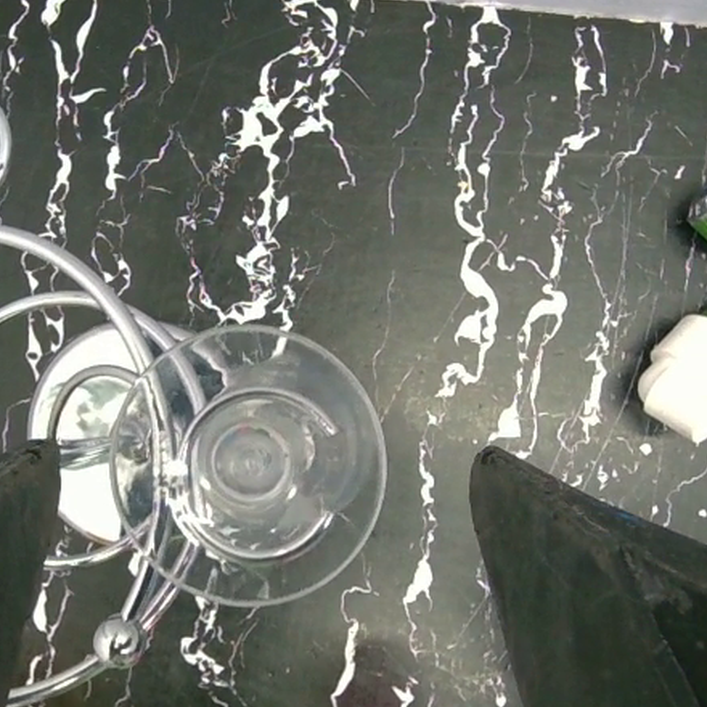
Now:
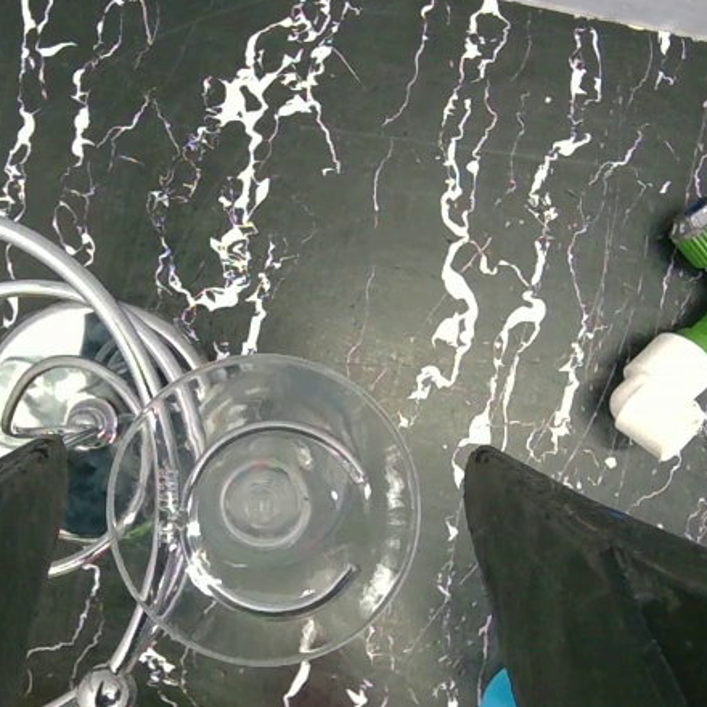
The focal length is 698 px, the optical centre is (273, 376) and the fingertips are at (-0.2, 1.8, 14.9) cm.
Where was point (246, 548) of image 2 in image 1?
[233, 501]
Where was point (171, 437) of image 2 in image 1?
[164, 404]
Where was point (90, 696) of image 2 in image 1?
[105, 644]
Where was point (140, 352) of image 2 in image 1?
[134, 332]
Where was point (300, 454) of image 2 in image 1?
[281, 416]
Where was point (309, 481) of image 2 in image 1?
[289, 440]
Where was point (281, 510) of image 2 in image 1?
[266, 468]
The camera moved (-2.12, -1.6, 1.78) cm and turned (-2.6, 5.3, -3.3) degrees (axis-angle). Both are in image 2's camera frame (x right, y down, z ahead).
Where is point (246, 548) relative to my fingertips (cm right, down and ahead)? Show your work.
Match in image 1: (233, 501)
Lens distortion: small
With the camera's turn undone = (233, 501) rotated by (2.6, -5.3, 3.3) degrees = (162, 465)
Parallax in x = 162 − 246 = -84 px
Pixels from centre = 162 − 273 = -111 px
Depth = (focal length × move right − pixels from centre × move ahead) ÷ parallax = (698 × (-2.12) − (-111) × 1.78) ÷ (-84) = (-1479.76 − (-197.58)) ÷ (-84) = -1282.18 ÷ (-84) = 15.3 cm
Right of the camera = (x − centre x) × depth ÷ focal length = (246 − 273) × 15.3 ÷ 698 = -0.6 cm
Down from the camera = (y − centre y) × depth ÷ focal length = (548 − 376) × 15.3 ÷ 698 = 3.8 cm
Offset = (right, down, depth) − fingertips = (-0.6, 3.8, 15.3) − (-0.2, 1.8, 14.9) = (-0.4, 2.0, 0.4) cm
Between the fingers? maybe
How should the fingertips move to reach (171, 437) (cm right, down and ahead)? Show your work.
Match in image 1: (164, 404)
Lens distortion: small
With the camera's turn undone = (164, 404) rotated by (2.6, -5.3, 3.3) degrees = (96, 364)
Parallax in x = 96 − 171 = -75 px
Pixels from centre = 96 − 273 = -177 px
Depth = (focal length × move right − pixels from centre × move ahead) ÷ parallax = (698 × (-2.12) − (-177) × 1.78) ÷ (-75) = (-1479.76 − (-315.06)) ÷ (-75) = -1164.7 ÷ (-75) = 15.5 cm
Right of the camera = (x − centre x) × depth ÷ focal length = (171 − 273) × 15.5 ÷ 698 = -2.3 cm
Down from the camera = (y − centre y) × depth ÷ focal length = (437 − 376) × 15.5 ÷ 698 = 1.4 cm
Offset = (right, down, depth) − fingertips = (-2.3, 1.4, 15.5) − (-0.2, 1.8, 14.9) = (-2.1, -0.4, 0.6) cm
Between the fingers? maybe
